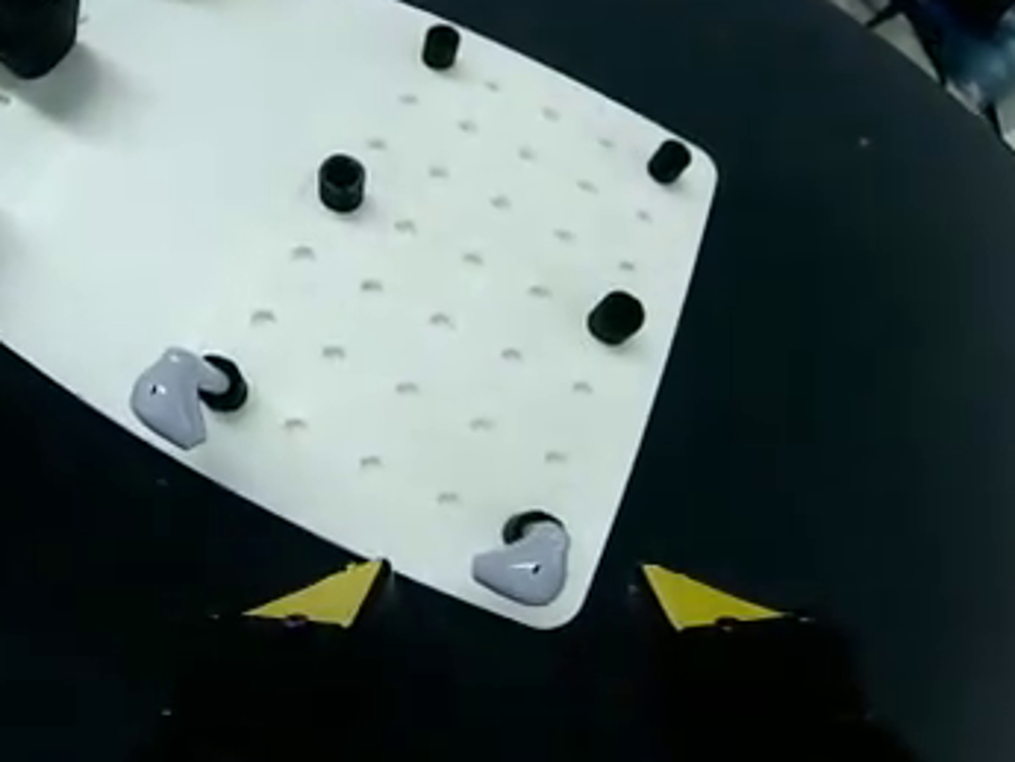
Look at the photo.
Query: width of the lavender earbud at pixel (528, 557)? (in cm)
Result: Somewhere near 1.8 centimetres.
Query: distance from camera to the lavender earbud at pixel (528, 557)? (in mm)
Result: Maybe 111 millimetres.
